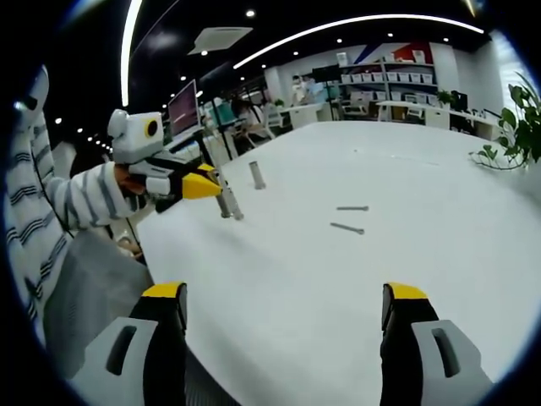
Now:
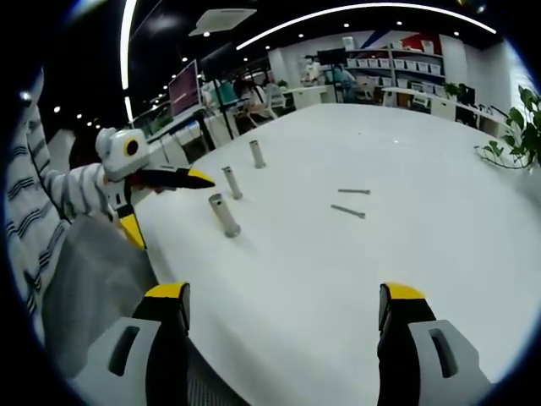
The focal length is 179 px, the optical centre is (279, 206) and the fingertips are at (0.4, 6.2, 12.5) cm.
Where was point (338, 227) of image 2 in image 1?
[337, 243]
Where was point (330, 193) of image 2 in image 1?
[329, 211]
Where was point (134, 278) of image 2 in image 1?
[136, 294]
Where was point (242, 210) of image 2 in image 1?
[243, 230]
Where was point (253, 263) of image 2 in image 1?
[255, 280]
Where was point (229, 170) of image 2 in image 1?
[230, 191]
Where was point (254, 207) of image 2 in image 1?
[255, 227]
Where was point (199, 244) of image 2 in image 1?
[201, 262]
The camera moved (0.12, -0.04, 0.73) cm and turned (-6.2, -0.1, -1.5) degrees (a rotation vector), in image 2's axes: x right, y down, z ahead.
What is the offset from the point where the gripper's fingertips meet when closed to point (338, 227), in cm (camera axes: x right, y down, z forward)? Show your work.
Match in image 1: (337, 243)
Lens distortion: small
Corrected for the turn = (337, 243) rotated by (6.2, 0.1, 1.5) degrees = (336, 225)
Parallax in x = 336 - 338 = -2 px, too small to triangulate
Depth by eye: about 22.2 cm
Right of the camera: about 7.6 cm
Down from the camera: about 2.7 cm
Offset = (right, down, depth) - fingertips = (7.6, 2.7, 22.2) - (0.4, 6.2, 12.5) = (7.2, -3.5, 9.7) cm
Would the fingertips close on that exact spot? no
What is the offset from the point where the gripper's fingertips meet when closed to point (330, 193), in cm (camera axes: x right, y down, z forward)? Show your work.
Match in image 1: (329, 211)
Lens distortion: small
Corrected for the turn = (329, 211) rotated by (6.2, 0.1, 1.5) degrees = (330, 193)
Parallax in x = 330 - 330 = 0 px, too small to triangulate
Depth by eye: about 27.9 cm
Right of the camera: about 8.3 cm
Down from the camera: about -2.1 cm
Offset = (right, down, depth) - fingertips = (8.3, -2.1, 27.9) - (0.4, 6.2, 12.5) = (7.9, -8.3, 15.4) cm
Would the fingertips close on that exact spot? no
